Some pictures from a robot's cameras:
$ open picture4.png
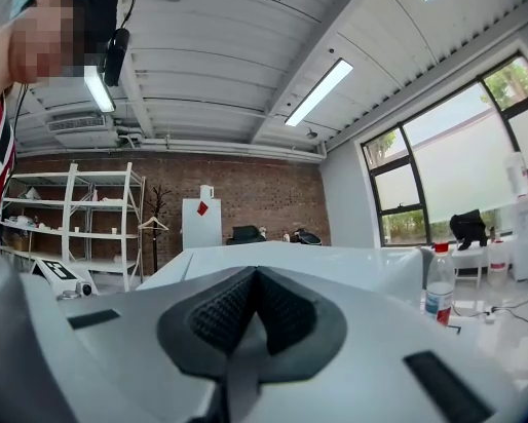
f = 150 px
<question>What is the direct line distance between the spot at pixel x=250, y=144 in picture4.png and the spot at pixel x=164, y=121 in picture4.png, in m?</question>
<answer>1.51 metres</answer>
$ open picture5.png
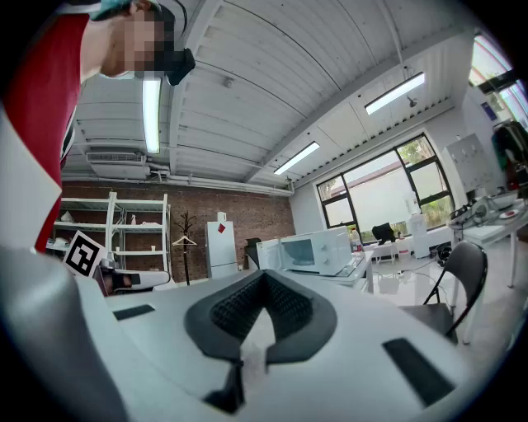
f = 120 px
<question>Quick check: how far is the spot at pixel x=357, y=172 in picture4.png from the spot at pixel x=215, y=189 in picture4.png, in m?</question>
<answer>2.70 metres</answer>
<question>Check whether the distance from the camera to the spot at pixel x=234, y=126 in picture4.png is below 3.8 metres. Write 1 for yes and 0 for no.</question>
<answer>1</answer>
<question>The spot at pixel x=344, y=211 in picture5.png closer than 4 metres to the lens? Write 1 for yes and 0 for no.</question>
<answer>1</answer>
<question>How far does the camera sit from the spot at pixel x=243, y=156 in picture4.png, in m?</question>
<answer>2.88 metres</answer>
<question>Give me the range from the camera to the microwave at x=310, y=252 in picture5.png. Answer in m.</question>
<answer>0.72 metres</answer>
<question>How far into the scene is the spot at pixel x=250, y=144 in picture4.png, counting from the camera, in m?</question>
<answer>2.52 metres</answer>
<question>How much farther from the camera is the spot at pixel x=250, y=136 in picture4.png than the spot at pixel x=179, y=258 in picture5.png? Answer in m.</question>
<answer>0.56 metres</answer>
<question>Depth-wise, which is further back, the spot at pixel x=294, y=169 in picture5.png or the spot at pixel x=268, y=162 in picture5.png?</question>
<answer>the spot at pixel x=294, y=169 in picture5.png</answer>
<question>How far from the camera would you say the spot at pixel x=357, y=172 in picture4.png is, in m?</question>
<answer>2.70 metres</answer>
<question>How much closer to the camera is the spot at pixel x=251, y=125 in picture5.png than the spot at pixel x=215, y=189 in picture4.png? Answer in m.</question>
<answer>0.80 metres</answer>
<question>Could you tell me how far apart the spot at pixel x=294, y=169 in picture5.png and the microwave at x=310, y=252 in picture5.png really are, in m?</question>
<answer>3.04 metres</answer>
